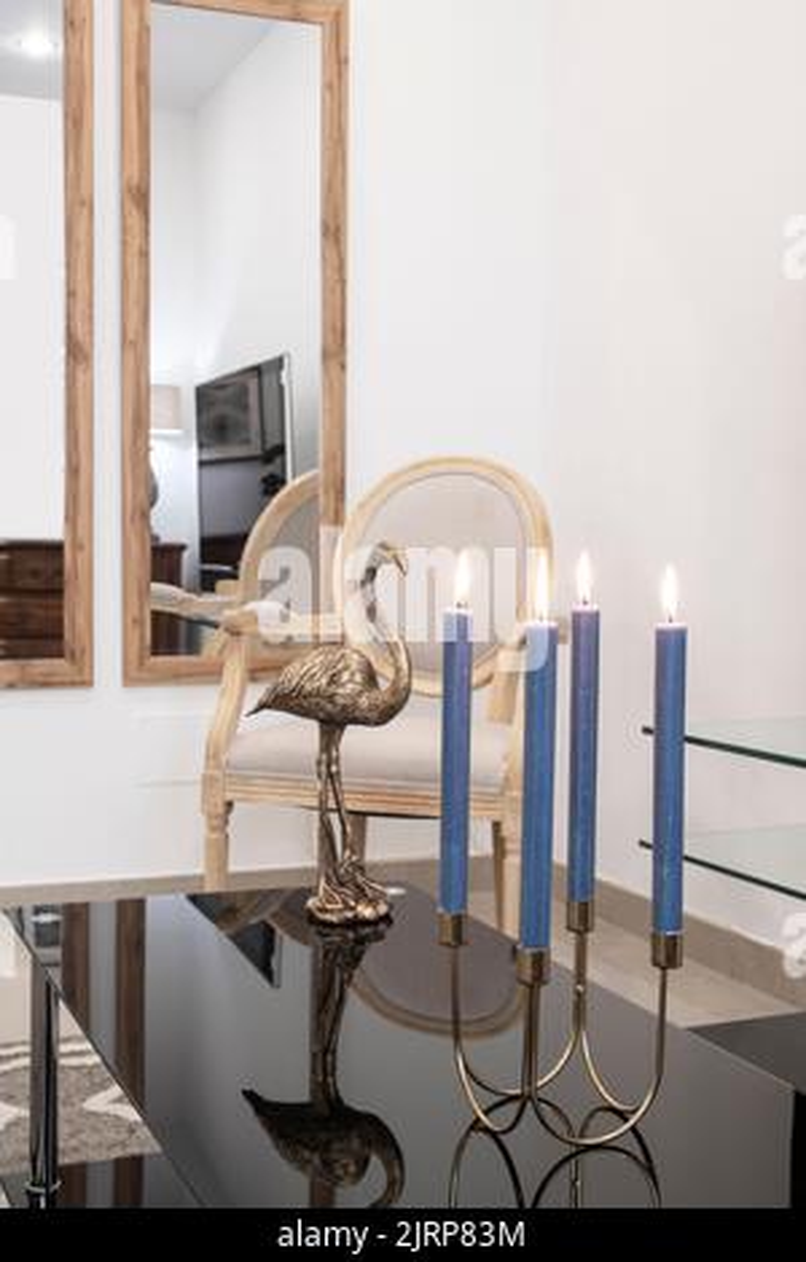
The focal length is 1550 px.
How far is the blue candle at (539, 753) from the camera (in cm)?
97.3
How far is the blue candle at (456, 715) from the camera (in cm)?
106.2
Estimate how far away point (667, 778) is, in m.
0.98
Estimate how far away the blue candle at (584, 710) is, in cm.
105.1
